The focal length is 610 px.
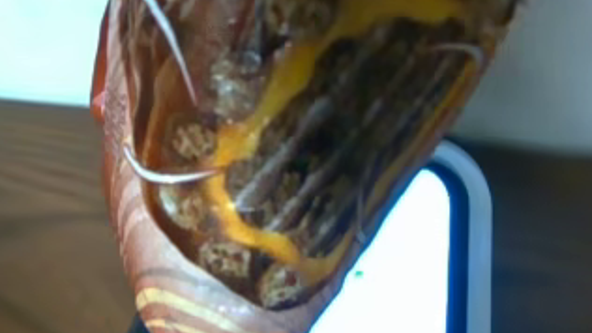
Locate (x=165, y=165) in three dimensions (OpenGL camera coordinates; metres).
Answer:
(-0.015, 0.000, -0.068)

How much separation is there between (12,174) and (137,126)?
32.3 cm

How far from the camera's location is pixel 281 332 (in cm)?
6.9

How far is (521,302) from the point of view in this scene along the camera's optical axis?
29.5 cm

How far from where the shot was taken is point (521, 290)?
29.7 centimetres

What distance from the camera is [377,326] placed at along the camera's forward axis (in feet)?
0.720

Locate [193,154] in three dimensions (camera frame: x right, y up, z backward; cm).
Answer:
(-1.1, 0.1, -6.6)

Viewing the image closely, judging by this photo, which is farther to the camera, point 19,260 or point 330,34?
point 19,260

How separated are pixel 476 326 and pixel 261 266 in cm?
16.8

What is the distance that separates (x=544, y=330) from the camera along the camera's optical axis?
0.288 metres

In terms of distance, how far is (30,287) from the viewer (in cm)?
31.5

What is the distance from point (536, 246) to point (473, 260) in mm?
99

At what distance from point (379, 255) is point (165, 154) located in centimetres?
16.5

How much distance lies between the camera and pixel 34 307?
0.309 m

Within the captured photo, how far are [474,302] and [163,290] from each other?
0.551 ft

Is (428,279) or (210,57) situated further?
(428,279)

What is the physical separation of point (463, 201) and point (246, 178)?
173 millimetres

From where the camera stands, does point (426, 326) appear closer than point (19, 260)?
Yes

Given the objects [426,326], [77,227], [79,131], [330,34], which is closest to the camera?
[330,34]

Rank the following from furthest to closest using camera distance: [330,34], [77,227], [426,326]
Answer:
1. [77,227]
2. [426,326]
3. [330,34]

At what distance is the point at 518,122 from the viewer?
0.309 m

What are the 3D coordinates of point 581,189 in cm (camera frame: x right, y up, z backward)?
(13.4, -1.0, -31.9)

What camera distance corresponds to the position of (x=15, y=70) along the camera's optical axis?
34.0 centimetres
